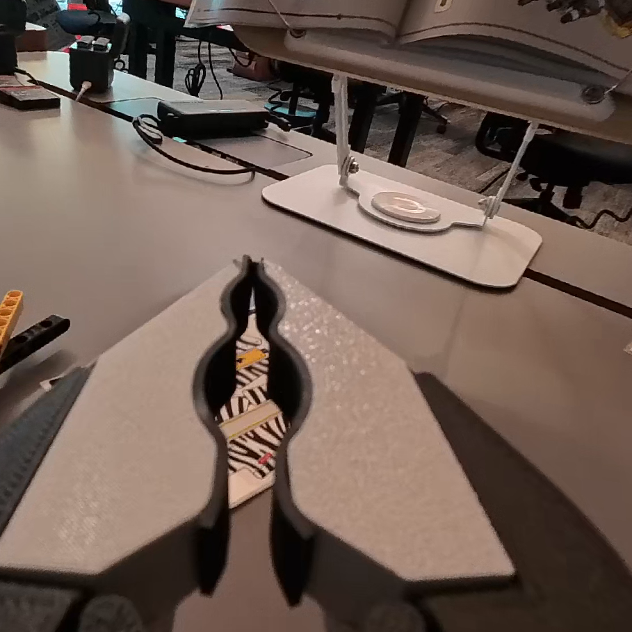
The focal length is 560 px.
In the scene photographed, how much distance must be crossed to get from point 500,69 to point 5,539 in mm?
377

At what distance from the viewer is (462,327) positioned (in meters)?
0.372

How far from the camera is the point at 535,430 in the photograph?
29.8 cm

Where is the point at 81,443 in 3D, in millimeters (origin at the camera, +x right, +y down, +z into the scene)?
(-34, 18, 77)

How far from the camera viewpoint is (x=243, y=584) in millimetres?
188

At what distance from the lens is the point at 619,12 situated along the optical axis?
1.115 ft

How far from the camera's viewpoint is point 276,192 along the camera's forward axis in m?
0.504

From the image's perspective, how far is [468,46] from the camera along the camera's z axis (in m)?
0.359

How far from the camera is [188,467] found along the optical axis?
75mm

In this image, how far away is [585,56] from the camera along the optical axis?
1.101 feet

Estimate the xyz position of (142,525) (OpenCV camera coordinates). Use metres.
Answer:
(-0.022, 0.026, 0.067)

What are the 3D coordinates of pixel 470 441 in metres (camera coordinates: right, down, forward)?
(0.022, 0.018, 0.084)

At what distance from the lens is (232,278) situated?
121 mm

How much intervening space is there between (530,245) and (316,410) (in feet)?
1.564
